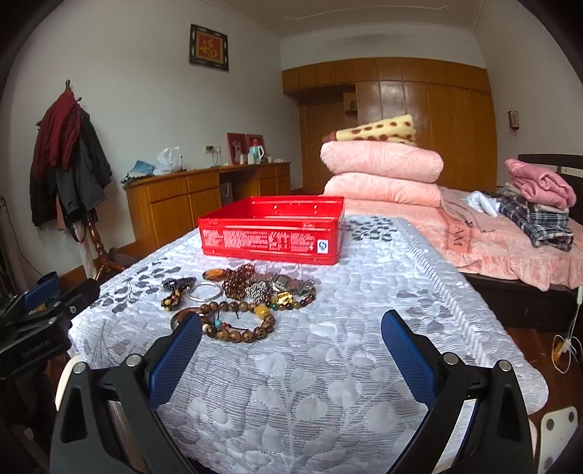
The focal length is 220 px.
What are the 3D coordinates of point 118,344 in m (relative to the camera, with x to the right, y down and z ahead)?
(-0.181, 0.100, 0.166)

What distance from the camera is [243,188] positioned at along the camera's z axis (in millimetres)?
2566

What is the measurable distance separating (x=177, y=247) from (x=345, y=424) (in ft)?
1.46

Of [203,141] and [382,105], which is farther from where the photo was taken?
[382,105]

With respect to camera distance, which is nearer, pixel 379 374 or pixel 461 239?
pixel 379 374

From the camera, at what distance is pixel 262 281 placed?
0.899ft

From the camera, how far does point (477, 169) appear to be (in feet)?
7.70

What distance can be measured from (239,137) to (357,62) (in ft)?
7.72

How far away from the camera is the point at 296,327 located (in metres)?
0.21

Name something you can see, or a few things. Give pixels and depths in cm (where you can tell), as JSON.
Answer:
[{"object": "white quilted table cover", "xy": [327, 364], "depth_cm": 15.6}, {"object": "silver bangle", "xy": [206, 291]}, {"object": "large brown bead bracelet", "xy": [237, 321]}, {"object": "wooden sideboard", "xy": [204, 196], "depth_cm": 187.2}, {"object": "open red tin box", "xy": [273, 231], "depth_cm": 33.5}, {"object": "coat stand", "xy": [93, 234]}]

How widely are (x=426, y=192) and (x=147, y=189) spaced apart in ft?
5.88

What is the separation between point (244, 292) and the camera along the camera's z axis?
0.862 ft

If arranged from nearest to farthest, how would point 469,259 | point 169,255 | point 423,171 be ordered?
point 169,255 < point 469,259 < point 423,171

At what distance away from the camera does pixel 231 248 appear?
367 mm

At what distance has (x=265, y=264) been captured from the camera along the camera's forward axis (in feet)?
1.14

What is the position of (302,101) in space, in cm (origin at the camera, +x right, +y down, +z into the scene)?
(21.4, -296.9, 383.6)

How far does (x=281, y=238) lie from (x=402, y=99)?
359.6 centimetres

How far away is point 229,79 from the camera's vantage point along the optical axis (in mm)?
2318
